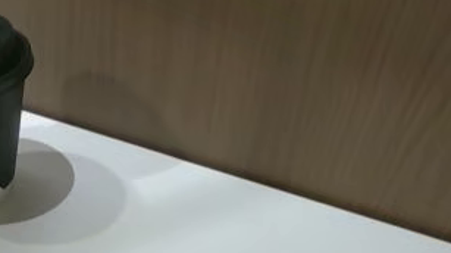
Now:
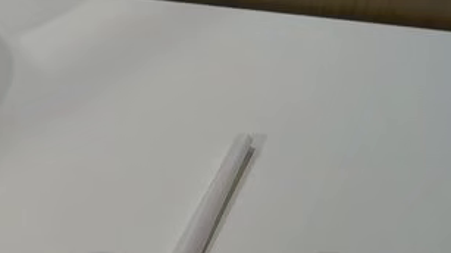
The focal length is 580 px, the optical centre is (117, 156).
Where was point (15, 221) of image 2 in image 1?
out of view
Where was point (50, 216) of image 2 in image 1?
out of view
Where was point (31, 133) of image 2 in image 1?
[133, 246]
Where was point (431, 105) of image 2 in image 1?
out of view
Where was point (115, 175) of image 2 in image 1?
out of view
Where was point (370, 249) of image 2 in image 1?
out of view
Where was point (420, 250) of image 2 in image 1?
out of view
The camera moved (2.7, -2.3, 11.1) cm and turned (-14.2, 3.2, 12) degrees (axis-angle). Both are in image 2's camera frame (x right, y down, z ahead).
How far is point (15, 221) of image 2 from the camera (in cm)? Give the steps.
In image 1: out of view, so can't triangulate
Depth by eye ≈ 20.8 cm
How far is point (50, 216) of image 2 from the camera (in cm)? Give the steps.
In image 1: out of view, so can't triangulate
Depth by eye ≈ 20.8 cm
